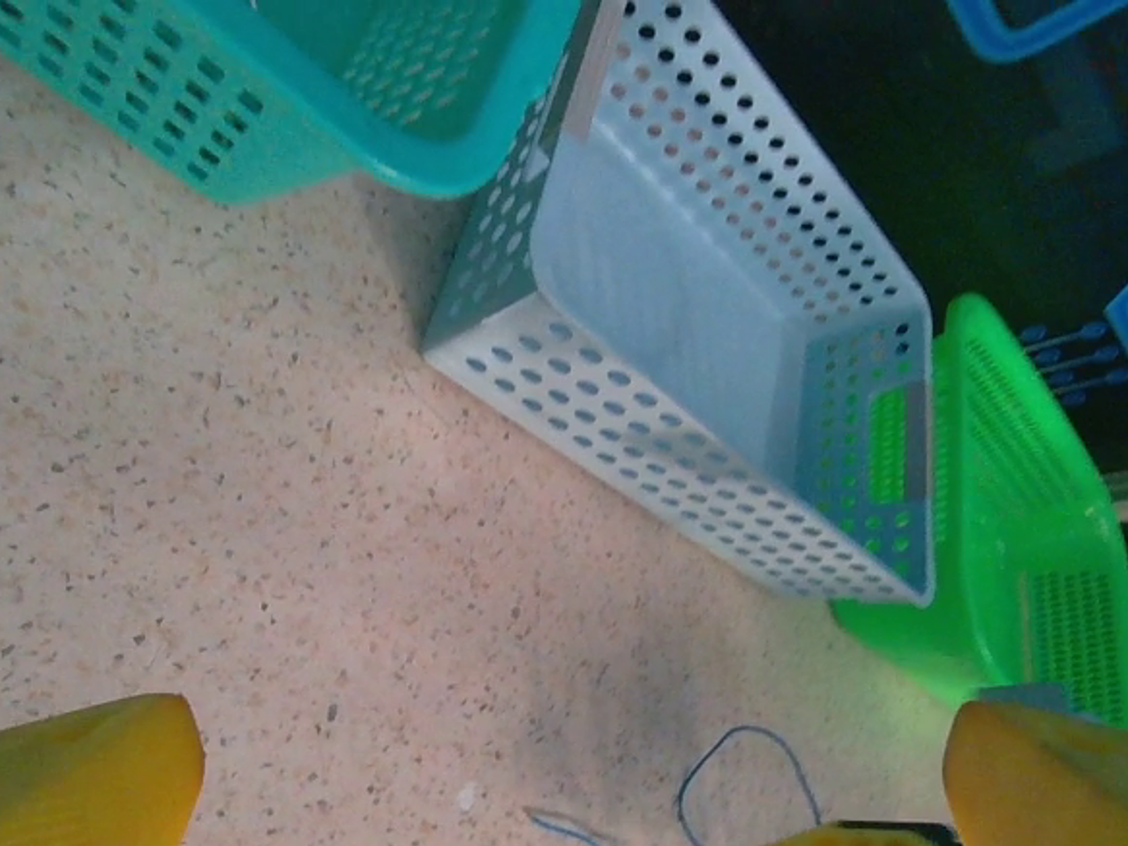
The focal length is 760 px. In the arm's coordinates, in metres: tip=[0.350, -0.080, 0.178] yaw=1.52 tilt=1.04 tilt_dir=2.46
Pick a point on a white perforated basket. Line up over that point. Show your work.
White perforated basket: at (678, 299)
Spot straight below the gripper: (143, 712)
Offset right in the picture: about 0.241 m
Offset up in the picture: about 0.219 m
Picture right, in the arm's axes = (cos(yaw), sin(yaw)) = (cos(1.52), sin(1.52)) = (0.051, 0.999)
Picture up, in the arm's axes = (-sin(yaw), cos(yaw)) = (-0.999, 0.051)
Move = offset right * picture right + offset up * picture up = 0.241 * (0.051, 0.999) + 0.219 * (-0.999, 0.051) = (-0.206, 0.252) m
New position = tip + move = (0.350, -0.080) + (-0.206, 0.252) = (0.144, 0.172) m
Length of the move = sqrt((-0.206)^2 + 0.252^2) = 0.325 m
Lined up to begin with (within 0.02 m)? 0.325 >= 0.02, so no
